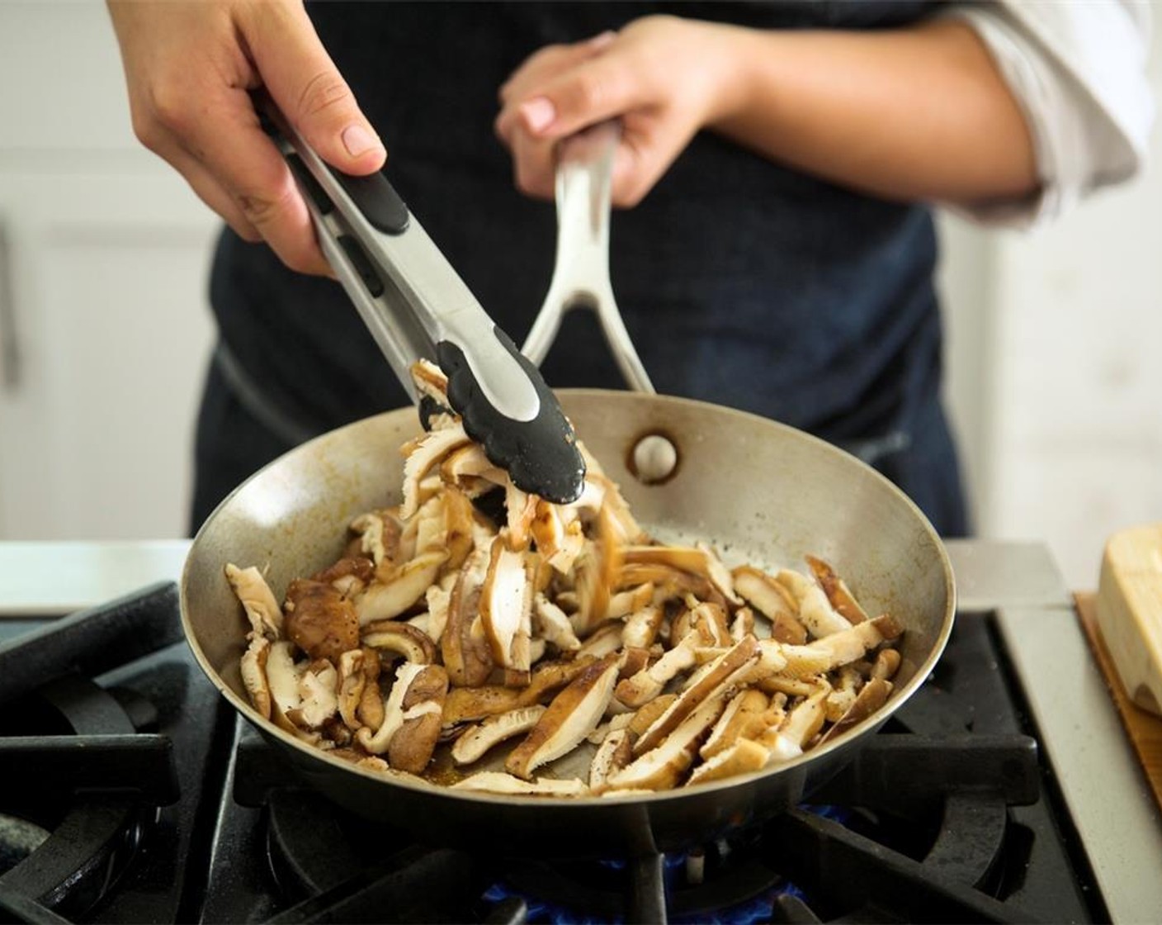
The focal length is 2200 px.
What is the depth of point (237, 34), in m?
0.736
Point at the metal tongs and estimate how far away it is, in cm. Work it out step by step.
Position in the image: (433, 320)
Edges: (259, 100), (577, 495)
Span in pixels = √((577 − 259)² + (495 − 100)²) = 507 px
True span ≈ 16.5 cm
Depth = focal length × true span / span in pixels = 2200 × 16.5 / 507 = 71.6 cm
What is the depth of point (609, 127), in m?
0.867
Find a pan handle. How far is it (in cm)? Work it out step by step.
Position in the image: (586, 252)
Edges: (583, 130), (630, 386)
Span in pixels = √((630 − 583)² + (386 − 130)²) = 260 px
True span ≈ 9.6 cm
Depth = focal length × true span / span in pixels = 2200 × 9.6 / 260 = 81.2 cm
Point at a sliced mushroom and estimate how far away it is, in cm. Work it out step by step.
Position in the image: (467, 626)
Edges: (464, 685), (475, 549)
Span in pixels = √((475 − 464)² + (685 − 549)²) = 136 px
True span ≈ 4.5 cm
Depth = focal length × true span / span in pixels = 2200 × 4.5 / 136 = 72.8 cm
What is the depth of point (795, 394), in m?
1.031
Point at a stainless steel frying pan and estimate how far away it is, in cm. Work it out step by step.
Position in the image: (692, 500)
Edges: (187, 623), (942, 552)
Span in pixels = √((942 − 187)² + (623 − 552)²) = 758 px
True span ≈ 26.7 cm
Depth = focal length × true span / span in pixels = 2200 × 26.7 / 758 = 77.5 cm
